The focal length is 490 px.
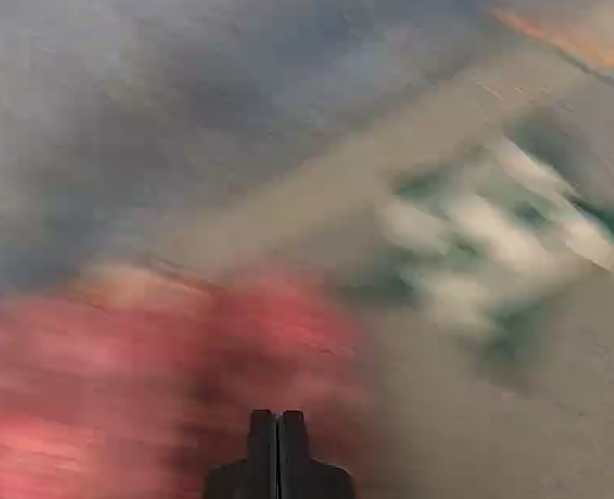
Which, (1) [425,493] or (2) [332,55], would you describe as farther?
(2) [332,55]

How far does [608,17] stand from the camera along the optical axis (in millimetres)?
198

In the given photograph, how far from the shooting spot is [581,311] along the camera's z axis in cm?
12.5

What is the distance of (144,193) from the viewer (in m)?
0.342

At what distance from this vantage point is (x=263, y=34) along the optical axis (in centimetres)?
27.9

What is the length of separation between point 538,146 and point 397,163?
70 mm

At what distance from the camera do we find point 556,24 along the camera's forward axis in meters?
0.225

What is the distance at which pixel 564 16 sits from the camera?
0.738ft

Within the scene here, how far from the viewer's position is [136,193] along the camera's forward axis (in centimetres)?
34.2

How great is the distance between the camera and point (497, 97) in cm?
21.4

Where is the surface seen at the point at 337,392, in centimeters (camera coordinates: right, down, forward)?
(1.0, 4.6, 15.4)

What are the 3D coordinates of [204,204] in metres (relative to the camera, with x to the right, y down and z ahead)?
(-0.073, -0.033, 0.347)

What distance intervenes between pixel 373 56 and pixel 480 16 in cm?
7.3

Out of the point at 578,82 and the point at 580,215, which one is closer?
the point at 580,215

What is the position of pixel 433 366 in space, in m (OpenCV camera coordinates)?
(0.040, 0.036, 0.145)

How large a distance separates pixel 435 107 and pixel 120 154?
0.702 ft

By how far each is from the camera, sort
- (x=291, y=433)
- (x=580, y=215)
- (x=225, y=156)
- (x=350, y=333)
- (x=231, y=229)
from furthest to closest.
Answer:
(x=225, y=156) → (x=231, y=229) → (x=350, y=333) → (x=580, y=215) → (x=291, y=433)

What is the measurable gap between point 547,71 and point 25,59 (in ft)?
1.095

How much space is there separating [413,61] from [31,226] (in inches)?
12.34

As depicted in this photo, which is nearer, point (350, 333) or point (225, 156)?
point (350, 333)

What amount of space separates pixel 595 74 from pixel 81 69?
30.6cm

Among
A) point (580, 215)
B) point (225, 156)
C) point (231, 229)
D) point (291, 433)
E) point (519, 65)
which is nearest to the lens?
point (291, 433)

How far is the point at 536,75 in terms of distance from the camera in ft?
0.673
